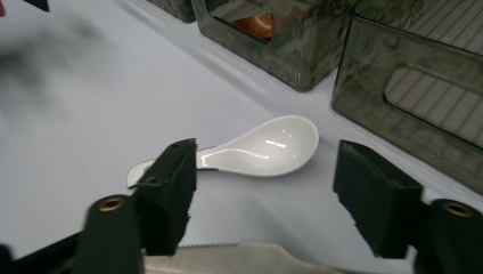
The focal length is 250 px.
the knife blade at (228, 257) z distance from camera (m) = 0.140
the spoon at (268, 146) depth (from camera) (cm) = 16.8
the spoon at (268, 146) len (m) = 0.066
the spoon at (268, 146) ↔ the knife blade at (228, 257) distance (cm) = 7.2
